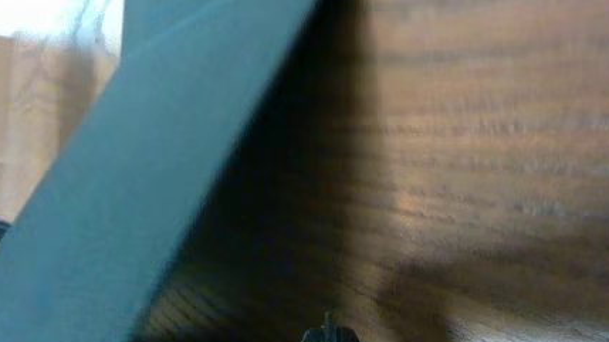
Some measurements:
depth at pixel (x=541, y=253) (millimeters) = 77
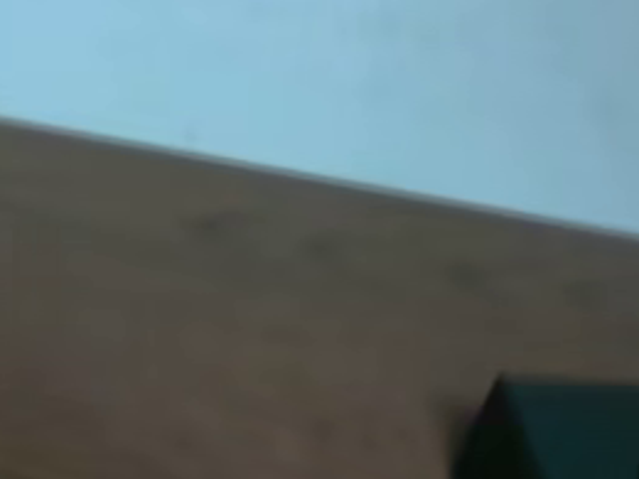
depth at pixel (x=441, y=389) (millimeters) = 514
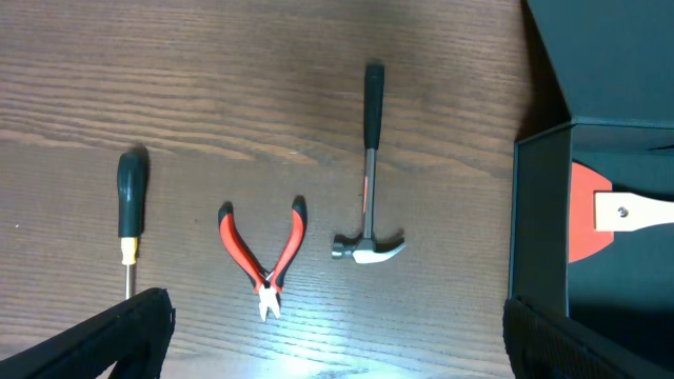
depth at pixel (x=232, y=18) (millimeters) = 326
